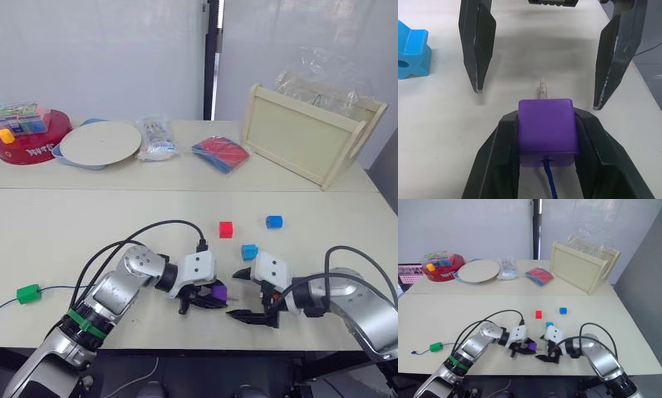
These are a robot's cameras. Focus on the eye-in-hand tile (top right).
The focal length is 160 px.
Looking at this photo, is the point at [574, 119] or the point at [405, 53] farther from where the picture was taken? -> the point at [405, 53]
Looking at this photo, is the point at [562, 100] or the point at [432, 120] farther from where the picture was taken? -> the point at [432, 120]
What is the distance between the camera and the purple block seen at [548, 130] (mm)? -> about 76 millimeters
How far is the purple block seen at [548, 130] from the point at [637, 37] (mm)? -> about 69 millimeters
How far is the point at [637, 37] from me, looking through this camera (mm)? -> about 85 millimeters
Taking depth into account, what's the distance between the point at [432, 120] and the point at [405, 53] (mm)? -> about 49 millimeters
The point at [619, 34] is how far from the camera (mm)? -> about 84 millimeters
